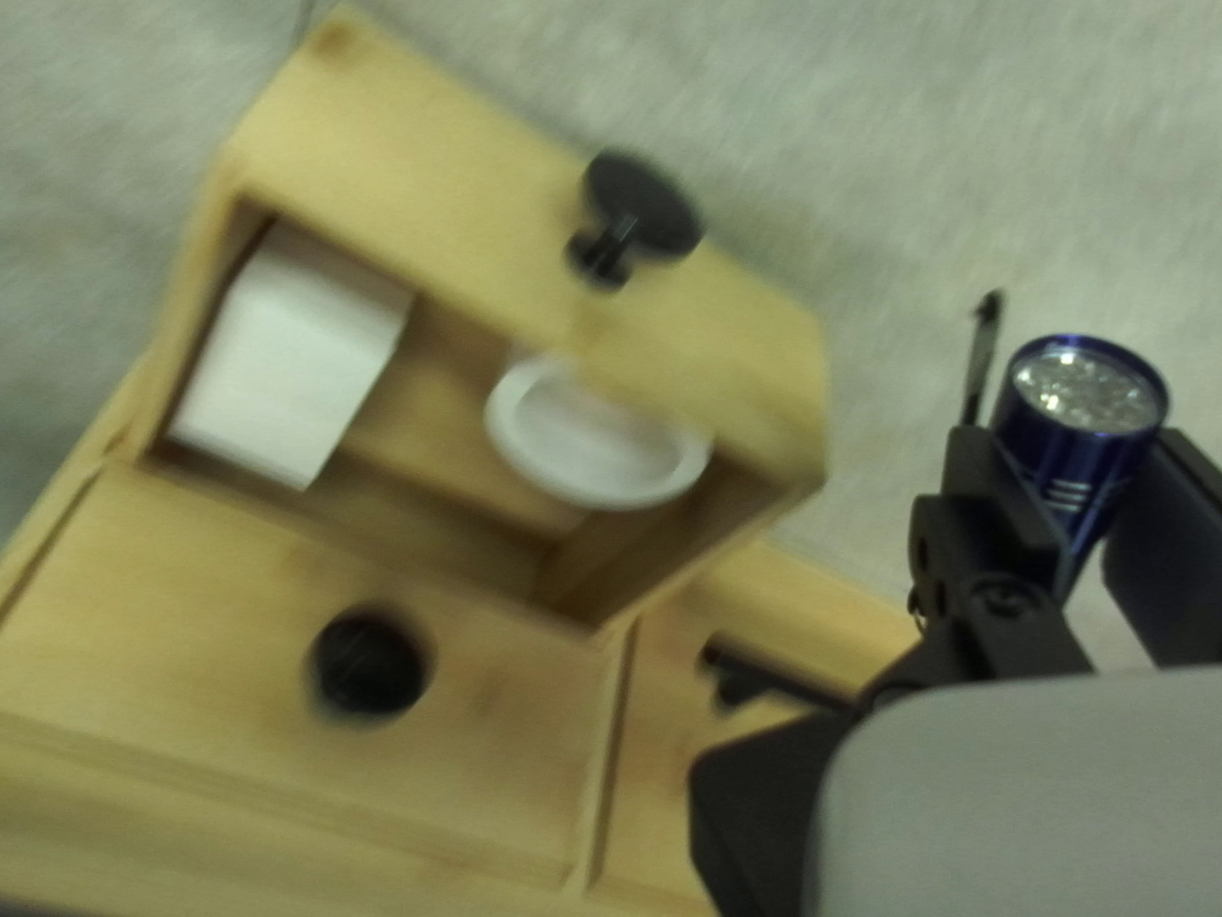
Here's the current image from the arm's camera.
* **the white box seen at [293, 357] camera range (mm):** 239
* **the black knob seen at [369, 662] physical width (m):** 0.028
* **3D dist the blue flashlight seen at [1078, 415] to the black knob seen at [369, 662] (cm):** 17.9
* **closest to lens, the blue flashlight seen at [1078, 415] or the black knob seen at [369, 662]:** blue flashlight
